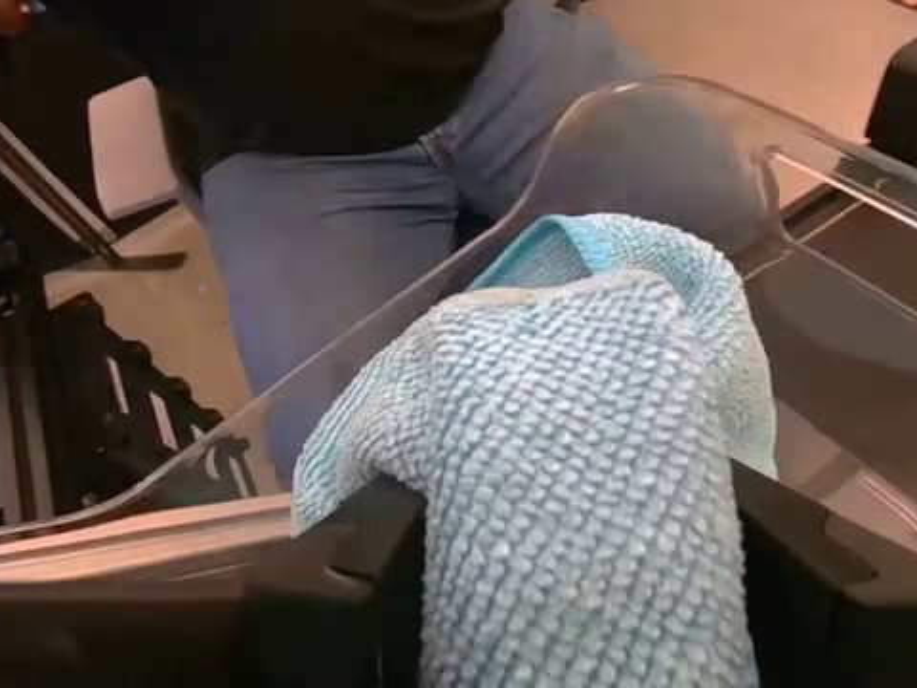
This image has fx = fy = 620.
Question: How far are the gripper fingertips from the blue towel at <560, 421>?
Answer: ~3.6 cm

